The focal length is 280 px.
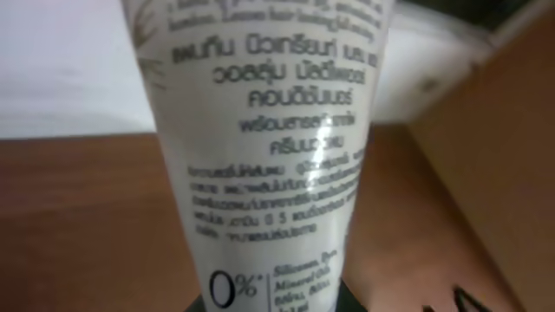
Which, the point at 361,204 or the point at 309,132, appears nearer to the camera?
the point at 309,132

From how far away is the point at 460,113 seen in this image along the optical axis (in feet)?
3.219

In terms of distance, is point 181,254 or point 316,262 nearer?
point 316,262

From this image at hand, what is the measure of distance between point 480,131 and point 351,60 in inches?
42.91

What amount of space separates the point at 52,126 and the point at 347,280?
695mm

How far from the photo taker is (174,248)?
0.539 metres

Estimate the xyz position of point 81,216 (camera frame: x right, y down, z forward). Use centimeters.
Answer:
(-35.0, 10.8, 50.1)

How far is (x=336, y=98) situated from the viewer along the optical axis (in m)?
0.063

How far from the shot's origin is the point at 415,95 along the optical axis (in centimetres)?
95.2

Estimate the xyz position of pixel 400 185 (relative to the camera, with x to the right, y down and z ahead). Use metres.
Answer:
(0.408, 0.095, 0.930)

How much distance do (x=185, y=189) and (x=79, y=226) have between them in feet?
1.805

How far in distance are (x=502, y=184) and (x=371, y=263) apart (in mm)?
545

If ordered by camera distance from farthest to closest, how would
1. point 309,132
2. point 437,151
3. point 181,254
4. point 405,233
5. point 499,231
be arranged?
point 437,151, point 499,231, point 405,233, point 181,254, point 309,132

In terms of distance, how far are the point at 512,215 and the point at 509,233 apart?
6.1cm

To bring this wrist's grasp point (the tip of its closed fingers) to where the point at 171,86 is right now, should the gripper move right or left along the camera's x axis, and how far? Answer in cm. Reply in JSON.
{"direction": "left", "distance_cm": 2.2}

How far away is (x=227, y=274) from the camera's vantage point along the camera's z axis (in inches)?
2.42

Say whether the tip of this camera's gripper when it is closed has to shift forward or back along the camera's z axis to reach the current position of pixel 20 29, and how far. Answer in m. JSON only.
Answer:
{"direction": "forward", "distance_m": 0.267}

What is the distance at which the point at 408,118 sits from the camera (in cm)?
111.1

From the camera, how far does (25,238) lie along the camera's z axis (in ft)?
1.483

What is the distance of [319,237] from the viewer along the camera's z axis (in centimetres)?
6.6

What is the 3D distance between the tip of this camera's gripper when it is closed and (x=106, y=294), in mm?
497

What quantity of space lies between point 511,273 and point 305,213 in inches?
45.77

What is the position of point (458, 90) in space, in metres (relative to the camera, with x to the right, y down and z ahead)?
(0.632, -0.230, 0.973)

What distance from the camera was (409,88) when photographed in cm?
89.0

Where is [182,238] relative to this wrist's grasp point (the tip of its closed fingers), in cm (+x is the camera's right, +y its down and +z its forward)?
(-18.5, 12.9, 45.8)

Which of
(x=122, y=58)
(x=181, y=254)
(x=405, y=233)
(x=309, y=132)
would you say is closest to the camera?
(x=309, y=132)
